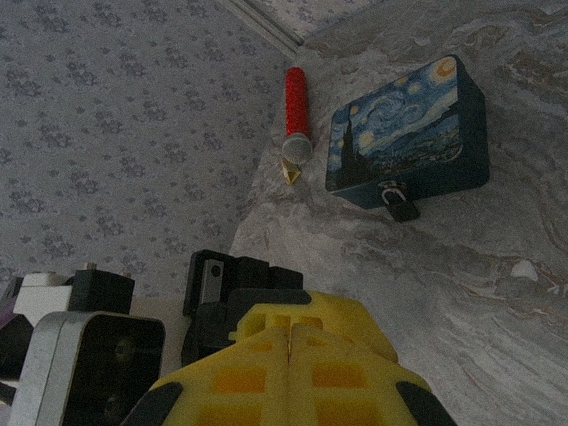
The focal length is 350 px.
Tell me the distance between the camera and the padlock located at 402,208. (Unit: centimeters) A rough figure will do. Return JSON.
{"estimate_cm": 41}
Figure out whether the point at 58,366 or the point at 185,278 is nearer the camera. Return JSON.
{"estimate": "point at 58,366"}
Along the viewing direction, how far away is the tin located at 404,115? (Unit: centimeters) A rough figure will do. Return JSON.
{"estimate_cm": 38}
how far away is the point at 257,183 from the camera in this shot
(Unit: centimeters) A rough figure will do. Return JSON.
{"estimate_cm": 72}
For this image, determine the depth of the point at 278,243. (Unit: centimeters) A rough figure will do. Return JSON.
{"estimate_cm": 60}
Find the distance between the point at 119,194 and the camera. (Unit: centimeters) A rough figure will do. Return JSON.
{"estimate_cm": 62}
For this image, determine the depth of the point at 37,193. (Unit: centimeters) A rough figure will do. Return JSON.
{"estimate_cm": 55}
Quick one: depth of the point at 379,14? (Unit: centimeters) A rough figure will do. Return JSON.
{"estimate_cm": 60}
